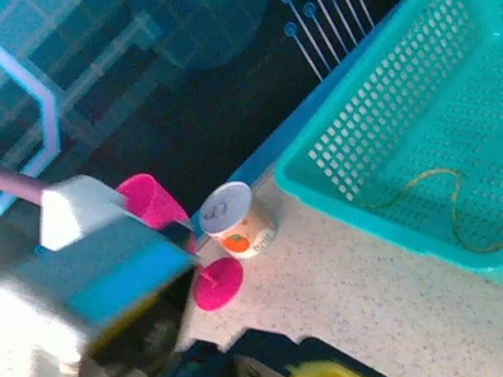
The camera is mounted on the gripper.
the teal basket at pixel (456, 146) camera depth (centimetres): 51.9
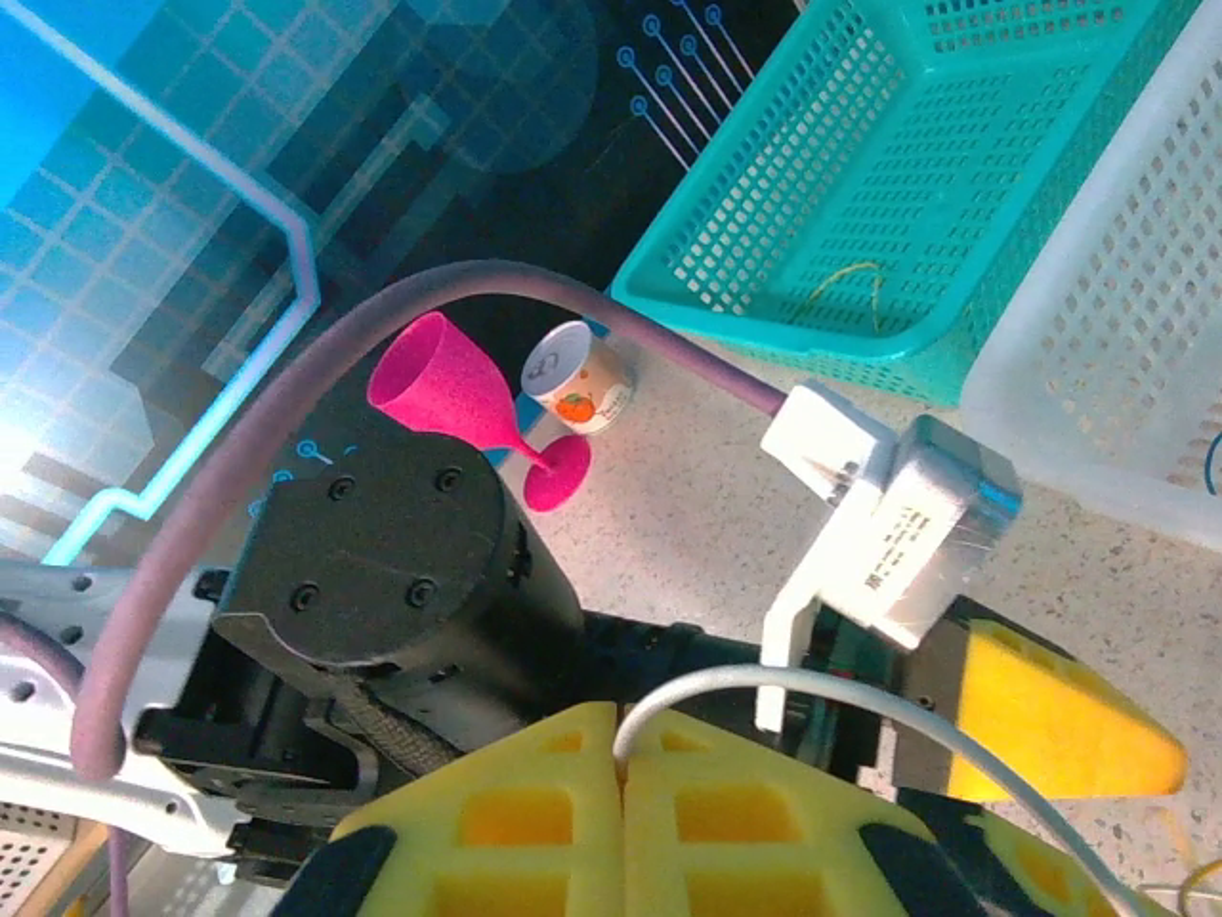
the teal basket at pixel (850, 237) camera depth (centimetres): 54.4
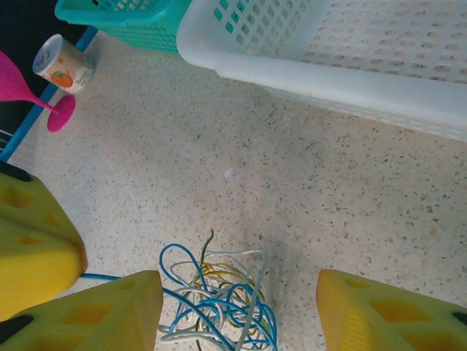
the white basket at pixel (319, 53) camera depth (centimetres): 26.5
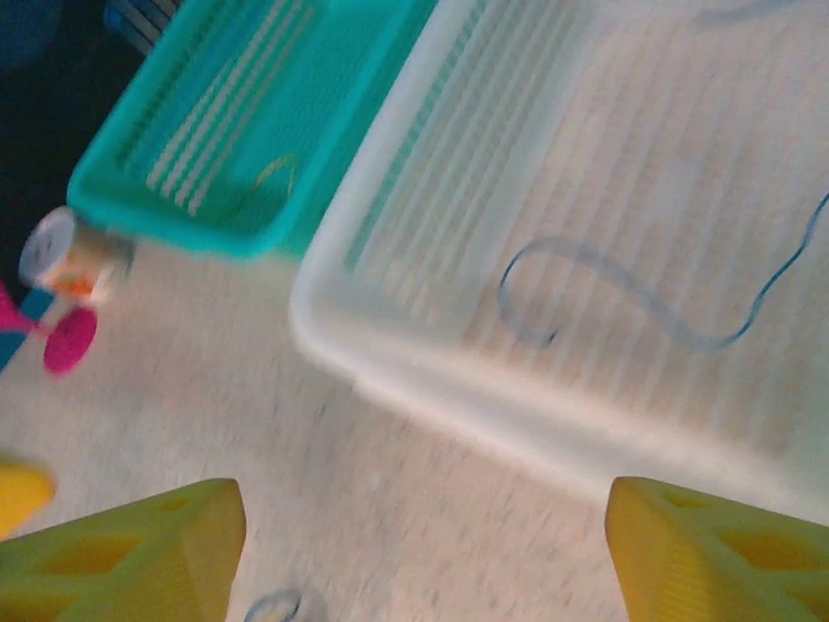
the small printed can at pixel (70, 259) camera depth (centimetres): 45.9
